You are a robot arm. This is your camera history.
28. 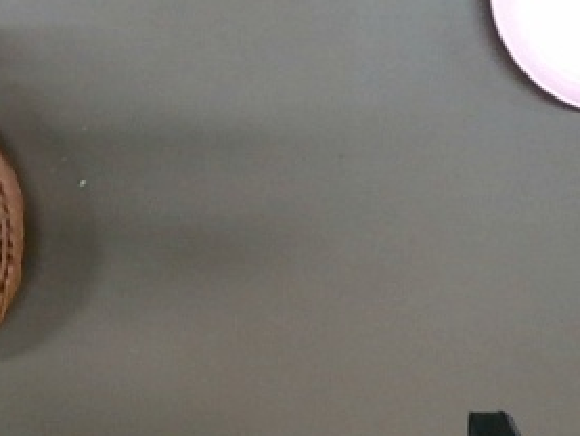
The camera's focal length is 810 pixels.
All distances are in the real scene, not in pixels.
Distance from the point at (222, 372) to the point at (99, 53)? 28.5 cm
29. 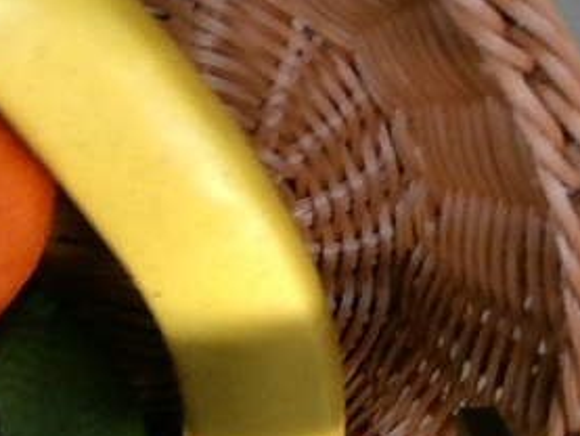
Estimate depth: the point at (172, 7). 17.9 cm
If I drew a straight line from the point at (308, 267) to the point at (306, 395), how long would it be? 2.6 cm
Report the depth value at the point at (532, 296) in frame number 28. 65.1 cm
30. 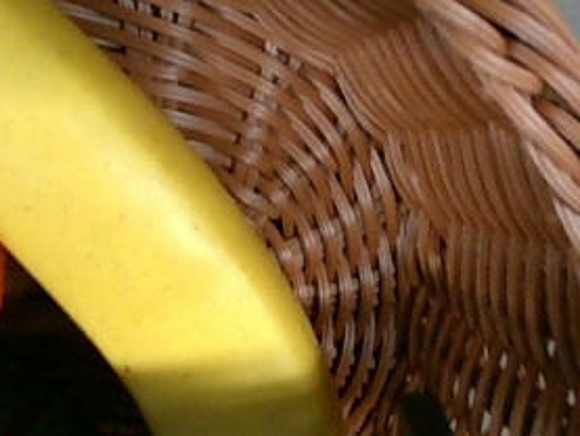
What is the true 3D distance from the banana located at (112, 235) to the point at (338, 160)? 6.3 cm
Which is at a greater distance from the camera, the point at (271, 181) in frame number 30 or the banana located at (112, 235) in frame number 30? the point at (271, 181) in frame number 30
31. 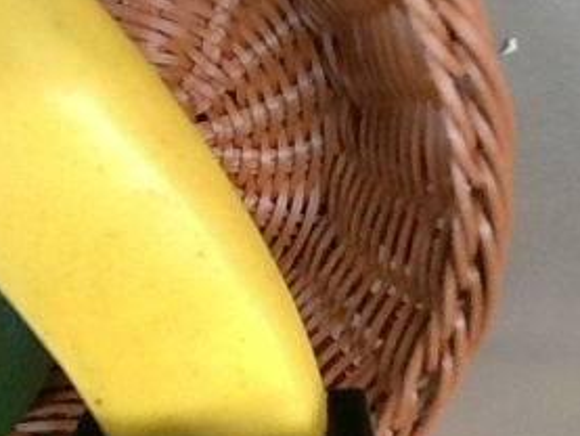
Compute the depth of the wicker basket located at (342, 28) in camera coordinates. 19.6 cm
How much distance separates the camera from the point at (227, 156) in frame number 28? 65.4 cm
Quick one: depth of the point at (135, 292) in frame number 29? 20.2 cm
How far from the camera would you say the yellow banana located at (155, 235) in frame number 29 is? 15.3 cm
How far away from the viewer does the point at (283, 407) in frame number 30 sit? 14.4 cm
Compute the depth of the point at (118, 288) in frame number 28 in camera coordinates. 69.3 cm
